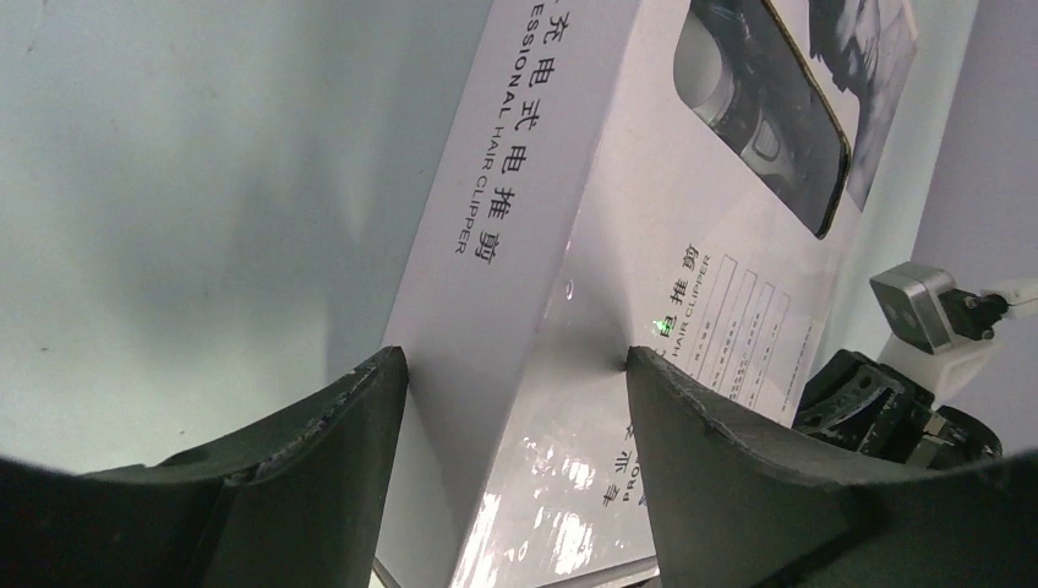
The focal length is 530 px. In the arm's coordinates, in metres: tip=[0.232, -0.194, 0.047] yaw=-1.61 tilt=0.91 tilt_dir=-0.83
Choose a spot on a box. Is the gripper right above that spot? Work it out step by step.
Box: pixel (668, 131)
Spot straight below the gripper: (517, 362)
Offset right in the picture: about 0.035 m
Offset up in the picture: about 0.061 m
Picture right, in the arm's axes = (cos(yaw), sin(yaw)) = (cos(-1.61), sin(-1.61)) = (-0.039, -0.999)
Picture up, in the arm's axes = (-sin(yaw), cos(yaw)) = (0.999, -0.039)
Move = offset right * picture right + offset up * picture up = 0.035 * (-0.039, -0.999) + 0.061 * (0.999, -0.039) = (0.060, -0.037) m
Target = tip + move = (0.232, -0.194) + (0.060, -0.037) = (0.292, -0.231) m
Length of the move = sqrt(0.060^2 + (-0.037)^2) = 0.070 m
Lined up (within 0.02 m)? 0.070 >= 0.02, so no
